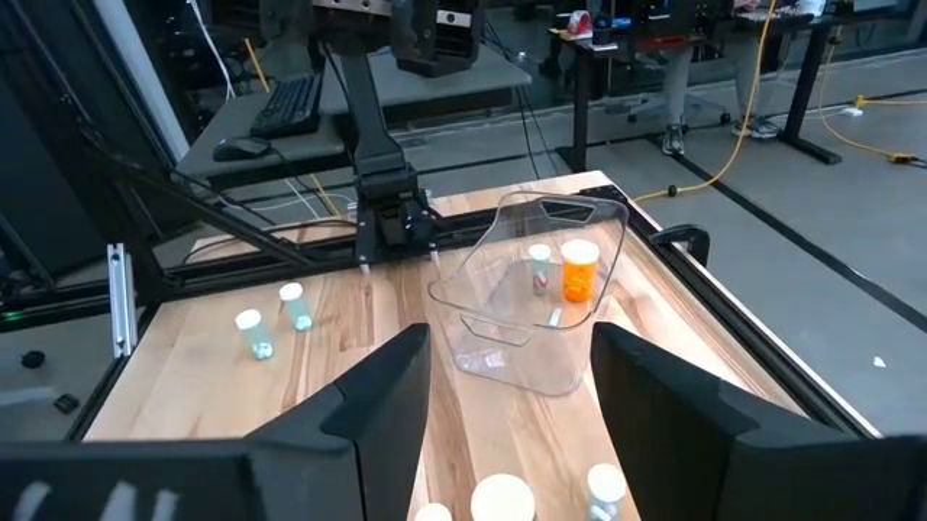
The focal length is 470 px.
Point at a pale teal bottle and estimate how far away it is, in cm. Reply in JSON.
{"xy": [291, 291], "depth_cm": 58.2}
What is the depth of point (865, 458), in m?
0.04
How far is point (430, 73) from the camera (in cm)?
107.4
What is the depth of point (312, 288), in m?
0.68
